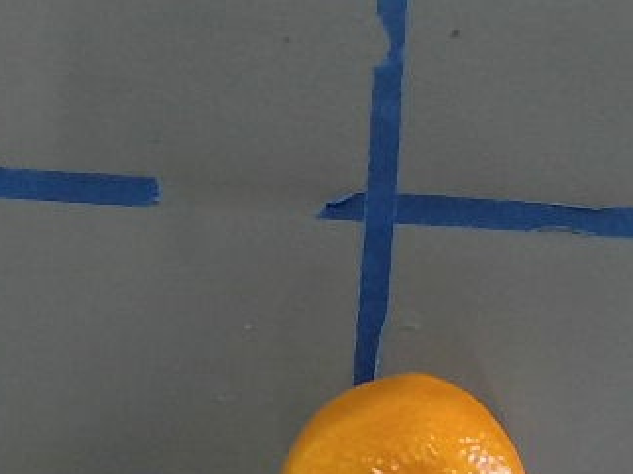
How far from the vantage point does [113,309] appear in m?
0.28

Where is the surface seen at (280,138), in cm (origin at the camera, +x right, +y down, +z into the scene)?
(-1.1, -3.0, 27.6)

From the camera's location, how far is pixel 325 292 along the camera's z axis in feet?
0.91

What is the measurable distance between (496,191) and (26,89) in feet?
0.48

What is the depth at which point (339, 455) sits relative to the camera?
0.773ft

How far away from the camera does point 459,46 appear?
271 millimetres

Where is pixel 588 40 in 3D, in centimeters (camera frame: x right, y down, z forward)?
(8.2, -5.9, 26.8)

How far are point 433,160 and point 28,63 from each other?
128 millimetres

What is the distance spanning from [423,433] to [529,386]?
0.05m

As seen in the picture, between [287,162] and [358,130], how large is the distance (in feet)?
0.08

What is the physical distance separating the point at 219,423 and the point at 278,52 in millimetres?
114

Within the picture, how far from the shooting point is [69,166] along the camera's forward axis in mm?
282

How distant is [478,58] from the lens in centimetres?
27.1

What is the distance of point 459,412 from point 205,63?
0.13 m

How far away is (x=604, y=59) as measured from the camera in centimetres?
26.8

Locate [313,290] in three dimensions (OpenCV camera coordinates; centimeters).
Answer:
(-0.1, 1.6, 27.7)

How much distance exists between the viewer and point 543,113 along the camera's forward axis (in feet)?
0.89

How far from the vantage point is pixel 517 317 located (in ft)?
0.90
